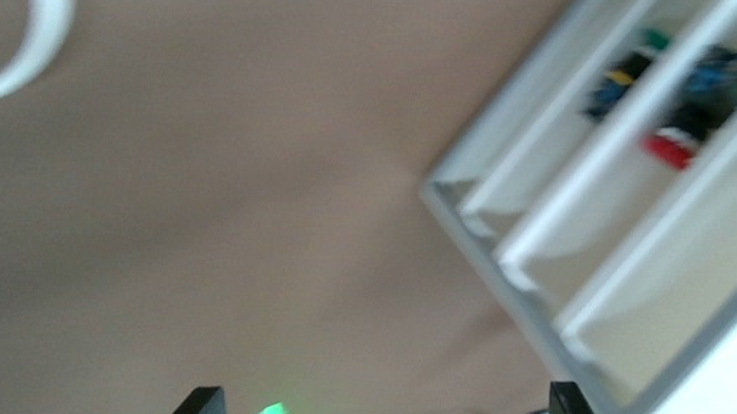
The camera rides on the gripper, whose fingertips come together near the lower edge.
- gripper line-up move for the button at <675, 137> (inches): right: 6.7 and up: 3.0
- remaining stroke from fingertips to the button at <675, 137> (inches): 7.9
